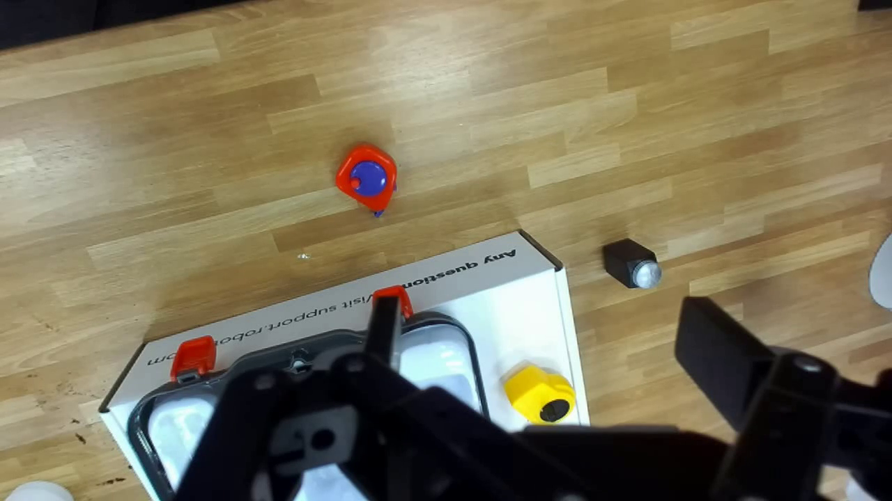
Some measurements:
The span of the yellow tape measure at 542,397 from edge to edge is 6.5 cm.
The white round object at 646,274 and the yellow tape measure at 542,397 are 17.6 cm apart.
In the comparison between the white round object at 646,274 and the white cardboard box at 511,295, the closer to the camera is the white cardboard box.
